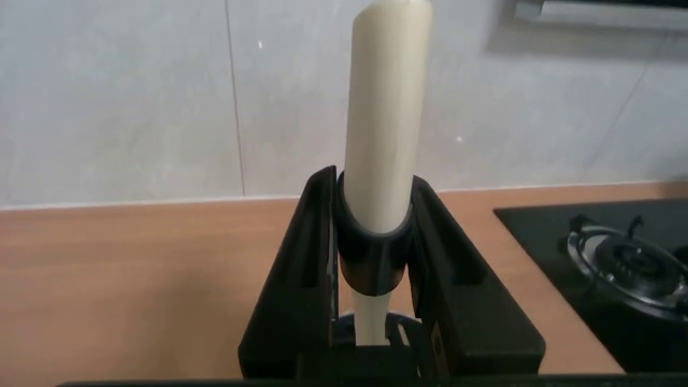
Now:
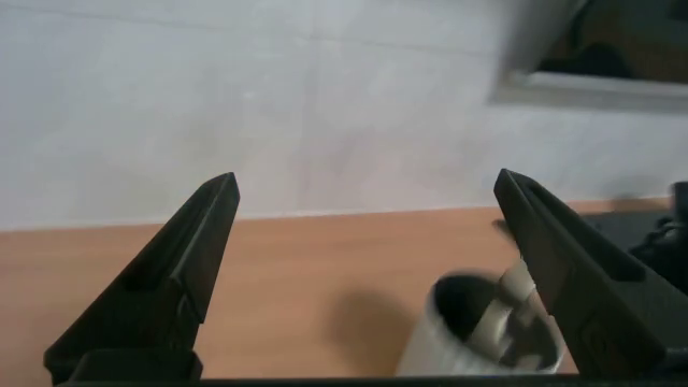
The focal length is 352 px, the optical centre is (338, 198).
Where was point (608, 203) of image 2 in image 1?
[658, 187]
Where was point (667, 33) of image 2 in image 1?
out of view
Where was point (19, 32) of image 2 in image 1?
out of view
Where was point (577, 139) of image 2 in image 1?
[619, 100]
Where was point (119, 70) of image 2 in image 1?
out of view
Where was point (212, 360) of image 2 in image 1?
out of view
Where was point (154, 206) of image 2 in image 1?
[61, 191]
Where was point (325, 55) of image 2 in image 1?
out of view
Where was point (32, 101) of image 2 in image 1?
out of view
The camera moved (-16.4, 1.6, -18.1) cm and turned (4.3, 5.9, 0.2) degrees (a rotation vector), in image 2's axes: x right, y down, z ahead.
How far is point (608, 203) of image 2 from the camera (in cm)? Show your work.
Match in image 1: (658, 187)
Lens distortion: too large to triangulate
Depth ~ 115.6 cm
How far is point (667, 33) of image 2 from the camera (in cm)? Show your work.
Match in image 1: out of view, so can't triangulate
Depth ~ 70.5 cm
